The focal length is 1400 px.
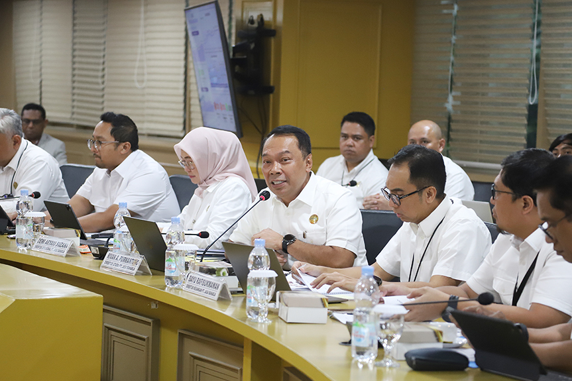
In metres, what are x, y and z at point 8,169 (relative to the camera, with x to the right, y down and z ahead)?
(-1.70, -0.13, 8.61)

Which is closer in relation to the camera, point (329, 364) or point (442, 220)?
point (329, 364)

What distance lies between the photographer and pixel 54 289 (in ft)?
14.9

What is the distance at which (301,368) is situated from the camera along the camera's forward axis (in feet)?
11.3

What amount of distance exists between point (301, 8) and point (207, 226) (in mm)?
4405

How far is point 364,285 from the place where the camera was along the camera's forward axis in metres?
3.80

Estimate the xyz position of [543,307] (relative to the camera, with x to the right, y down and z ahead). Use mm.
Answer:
(670, 306, 3651)

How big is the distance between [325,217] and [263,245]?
1.66 meters

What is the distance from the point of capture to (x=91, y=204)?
8393mm

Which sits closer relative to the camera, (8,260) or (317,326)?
(317,326)

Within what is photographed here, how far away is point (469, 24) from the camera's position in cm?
1053

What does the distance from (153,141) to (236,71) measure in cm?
351

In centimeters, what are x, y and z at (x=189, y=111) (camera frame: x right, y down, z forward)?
(-97, -79, 1406)

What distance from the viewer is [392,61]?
36.2 ft

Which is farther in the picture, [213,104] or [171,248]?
[213,104]

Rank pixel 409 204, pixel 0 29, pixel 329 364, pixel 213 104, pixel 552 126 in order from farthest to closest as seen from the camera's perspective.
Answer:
pixel 0 29 > pixel 213 104 > pixel 552 126 > pixel 409 204 > pixel 329 364

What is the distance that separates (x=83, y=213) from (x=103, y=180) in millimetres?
302

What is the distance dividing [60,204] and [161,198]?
1.69 metres

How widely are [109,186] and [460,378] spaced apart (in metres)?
5.11

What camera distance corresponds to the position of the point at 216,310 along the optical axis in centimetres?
440

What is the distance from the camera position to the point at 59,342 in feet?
14.2

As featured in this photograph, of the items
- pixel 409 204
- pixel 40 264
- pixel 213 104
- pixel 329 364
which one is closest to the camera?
pixel 329 364

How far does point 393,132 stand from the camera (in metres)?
11.2
